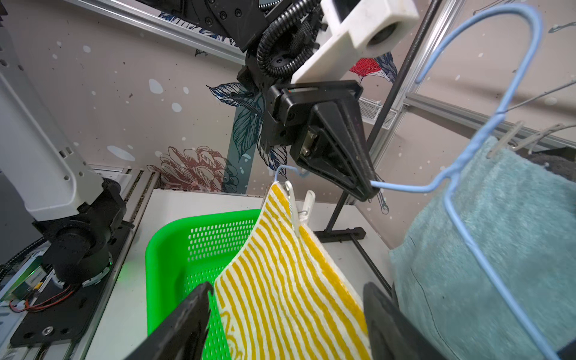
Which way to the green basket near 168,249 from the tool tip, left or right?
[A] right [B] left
[B]
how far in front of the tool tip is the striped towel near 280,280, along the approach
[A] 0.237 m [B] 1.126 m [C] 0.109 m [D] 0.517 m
[C]
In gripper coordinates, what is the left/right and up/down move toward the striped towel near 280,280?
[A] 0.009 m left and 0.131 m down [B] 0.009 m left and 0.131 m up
[A]
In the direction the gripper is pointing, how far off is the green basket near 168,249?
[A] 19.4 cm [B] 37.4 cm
[A]
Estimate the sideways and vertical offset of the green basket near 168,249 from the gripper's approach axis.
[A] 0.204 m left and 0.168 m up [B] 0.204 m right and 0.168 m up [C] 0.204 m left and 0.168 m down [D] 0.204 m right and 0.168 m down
[C]
